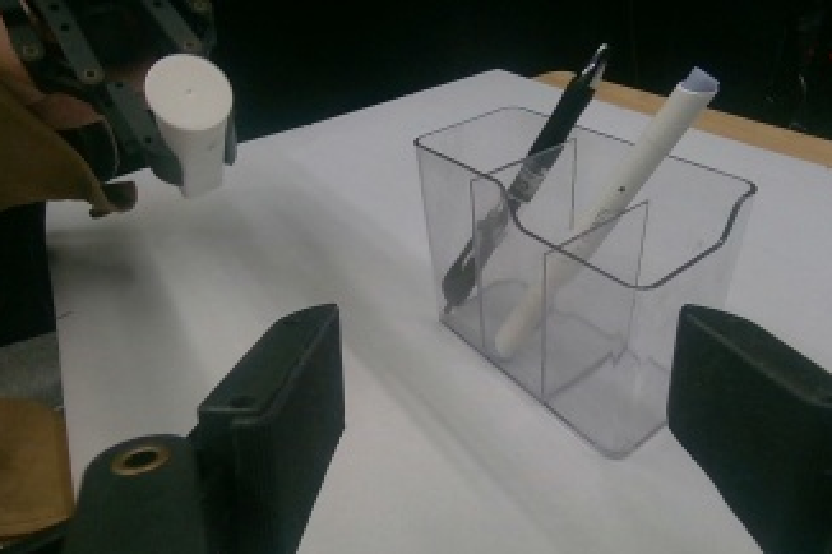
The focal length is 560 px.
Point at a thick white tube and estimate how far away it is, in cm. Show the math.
Position in the image: (190, 90)
Opposite edges: (162, 133), (231, 107)
Apparent size = sqrt((231 - 162)**2 + (133 - 107)**2) = 74 px
Actual size ~ 2.5 cm
Depth = focal length * actual size / apparent size = 560 * 2.5 / 74 = 18.9 cm
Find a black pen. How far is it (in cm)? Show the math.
Position in the image: (460, 279)
Opposite edges: (447, 299), (607, 53)
Apparent size = sqrt((607 - 447)**2 + (299 - 53)**2) = 293 px
Actual size ~ 12.9 cm
Depth = focal length * actual size / apparent size = 560 * 12.9 / 293 = 24.7 cm
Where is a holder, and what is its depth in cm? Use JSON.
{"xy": [590, 363], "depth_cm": 20.7}
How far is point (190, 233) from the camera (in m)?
0.41
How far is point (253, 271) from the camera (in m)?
0.36
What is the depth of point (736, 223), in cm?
18.5
